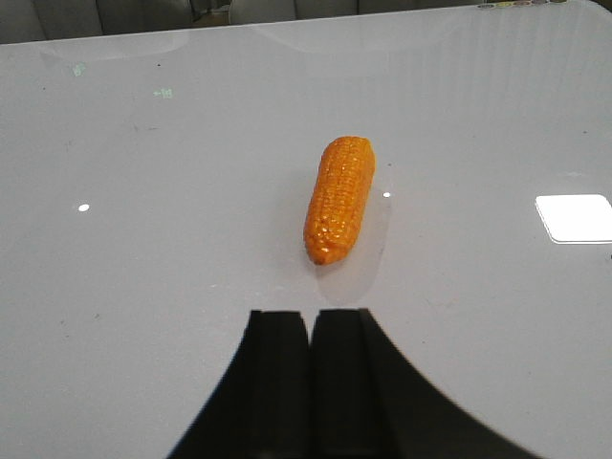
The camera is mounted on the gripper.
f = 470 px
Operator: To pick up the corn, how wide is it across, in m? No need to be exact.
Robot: 0.04 meters
